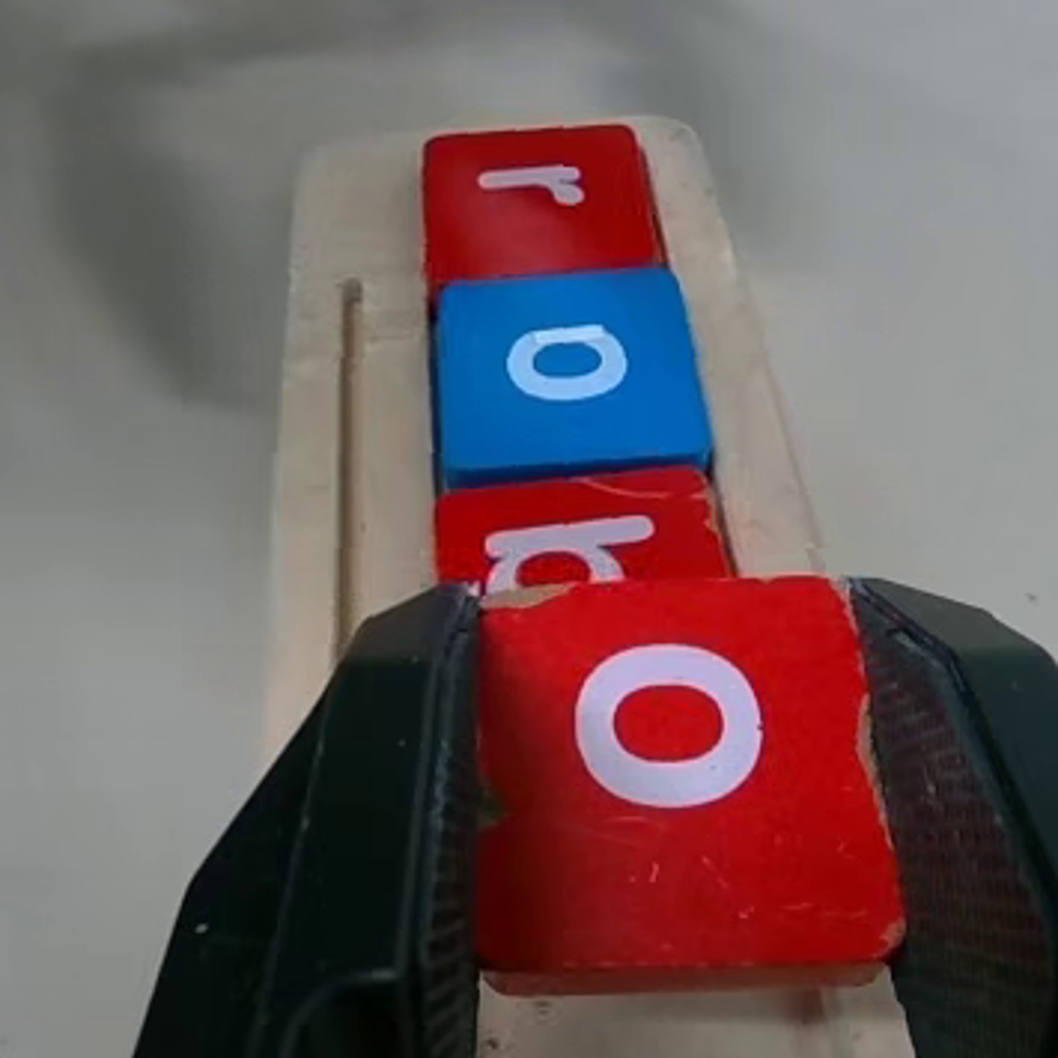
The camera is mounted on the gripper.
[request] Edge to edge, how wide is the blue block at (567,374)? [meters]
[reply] 0.029 m
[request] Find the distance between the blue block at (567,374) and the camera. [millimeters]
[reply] 132 mm
